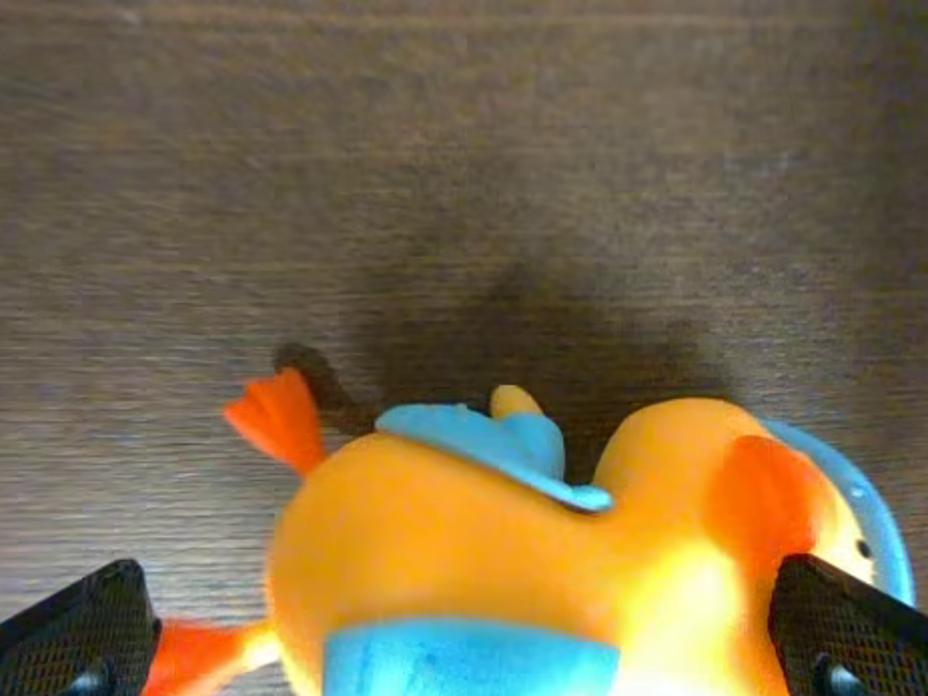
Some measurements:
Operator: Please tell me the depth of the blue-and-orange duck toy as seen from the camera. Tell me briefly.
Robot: About 3.6 inches from the camera.
